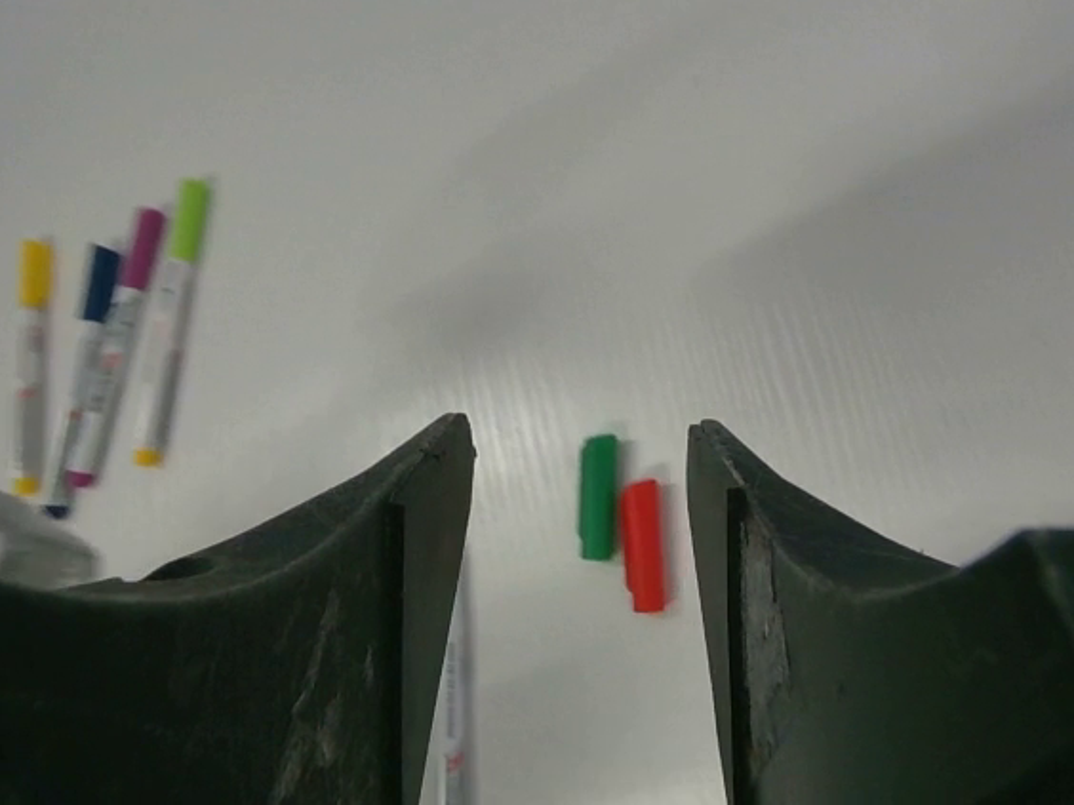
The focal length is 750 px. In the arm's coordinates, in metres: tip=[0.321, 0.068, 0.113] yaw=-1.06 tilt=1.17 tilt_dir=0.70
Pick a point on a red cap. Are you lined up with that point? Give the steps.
Red cap: pixel (642, 499)
Going straight down, the gripper lands at: (729, 468)
Offset right in the image: about -0.027 m
Offset up in the image: about -0.010 m
Image right, in the arm's axes = (cos(yaw), sin(yaw)) = (cos(-1.06), sin(-1.06)) = (0.489, -0.872)
Image up, in the arm's axes = (-sin(yaw), cos(yaw)) = (0.872, 0.489)
Move = offset right * image right + offset up * image up = -0.027 * (0.489, -0.872) + (-0.010) * (0.872, 0.489) = (-0.022, 0.019) m
Goal = tip + move = (0.321, 0.068) + (-0.022, 0.019) = (0.299, 0.087) m
Distance to move = sqrt((-0.022)^2 + 0.019^2) = 0.029 m
Lined up (within 0.02 m)? 0.029 >= 0.02, so no
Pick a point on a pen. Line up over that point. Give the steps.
Pen: pixel (105, 385)
Going straight down, the gripper lands at: (729, 468)
Offset right in the image: about -0.306 m
Offset up in the image: about 0.047 m
Image right, in the arm's axes = (cos(yaw), sin(yaw)) = (cos(-1.06), sin(-1.06)) = (0.489, -0.872)
Image up, in the arm's axes = (-sin(yaw), cos(yaw)) = (0.872, 0.489)
Move = offset right * image right + offset up * image up = -0.306 * (0.489, -0.872) + 0.047 * (0.872, 0.489) = (-0.109, 0.290) m
Goal = tip + move = (0.321, 0.068) + (-0.109, 0.290) = (0.212, 0.358) m
Distance to move = sqrt((-0.109)^2 + 0.290^2) = 0.310 m
Lined up already (within 0.02 m)? 0.310 >= 0.02, so no
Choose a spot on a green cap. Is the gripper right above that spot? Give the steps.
Green cap: pixel (195, 191)
Going straight down, the gripper lands at: (729, 468)
Offset right in the image: about -0.264 m
Offset up in the image: about 0.142 m
Image right, in the arm's axes = (cos(yaw), sin(yaw)) = (cos(-1.06), sin(-1.06)) = (0.489, -0.872)
Image up, in the arm's axes = (-sin(yaw), cos(yaw)) = (0.872, 0.489)
Move = offset right * image right + offset up * image up = -0.264 * (0.489, -0.872) + 0.142 * (0.872, 0.489) = (-0.005, 0.300) m
Goal = tip + move = (0.321, 0.068) + (-0.005, 0.300) = (0.316, 0.368) m
Distance to move = sqrt((-0.005)^2 + 0.300^2) = 0.300 m
Lined up (within 0.02 m)? 0.300 >= 0.02, so no
